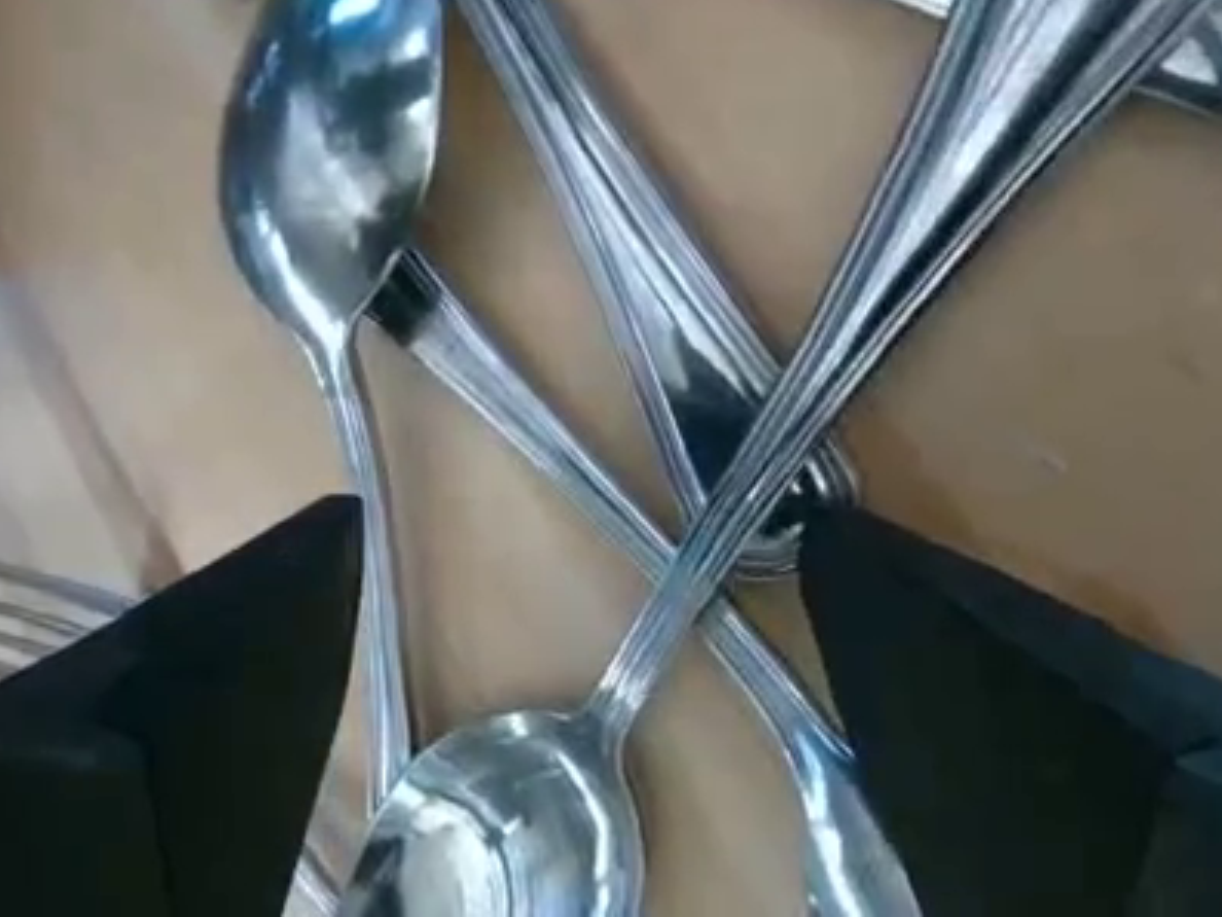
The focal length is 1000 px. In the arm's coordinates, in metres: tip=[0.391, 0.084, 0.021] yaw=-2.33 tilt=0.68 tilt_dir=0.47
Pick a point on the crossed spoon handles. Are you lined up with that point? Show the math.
Crossed spoon handles: at (742, 501)
Where the gripper would land, going straight down: (687, 500)
Offset right in the image ≈ 0.008 m
Offset up in the image ≈ 0.001 m
Image right, in the arm's axes = (cos(yaw), sin(yaw)) = (cos(-2.33), sin(-2.33)) = (-0.688, -0.725)
Image up, in the arm's axes = (-sin(yaw), cos(yaw)) = (0.725, -0.688)
Move = offset right · image right + offset up · image up = 0.008 · (-0.688, -0.725) + 0.001 · (0.725, -0.688) = (-0.005, -0.006) m
Goal = tip + move = (0.391, 0.084) + (-0.005, -0.006) = (0.386, 0.078) m
Length of the move = √((-0.005)² + (-0.006)²) = 0.008 m
Lined up (within 0.02 m)? 0.008 < 0.02, so yes
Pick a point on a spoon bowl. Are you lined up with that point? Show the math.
Spoon bowl: at (492, 810)
Where the gripper would land, going straight down: (687, 500)
Offset right in the image ≈ -0.021 m
Offset up in the image ≈ -0.043 m
Image right, in the arm's axes = (cos(yaw), sin(yaw)) = (cos(-2.33), sin(-2.33)) = (-0.688, -0.725)
Image up, in the arm's axes = (-sin(yaw), cos(yaw)) = (0.725, -0.688)
Move = offset right · image right + offset up · image up = -0.021 · (-0.688, -0.725) + (-0.043) · (0.725, -0.688) = (-0.017, 0.045) m
Goal = tip + move = (0.391, 0.084) + (-0.017, 0.045) = (0.374, 0.129) m
Length of the move = √((-0.017)² + 0.045²) = 0.048 m
Lined up (within 0.02 m)? 0.048 ≥ 0.02, so no
